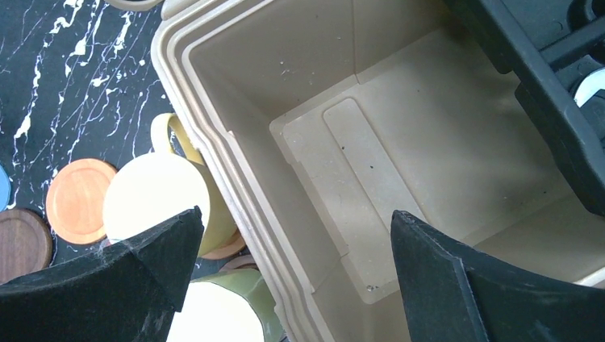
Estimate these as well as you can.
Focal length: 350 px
depth of the spot at pixel (29, 124): 40.0 cm
depth to the spot at pixel (403, 21): 28.5 cm
the spot at pixel (346, 221)–the spot at pixel (123, 226) distance: 18.6 cm
the spot at pixel (123, 226) depth from viewpoint: 24.9 cm
the spot at pixel (604, 239) camera distance: 17.4 cm
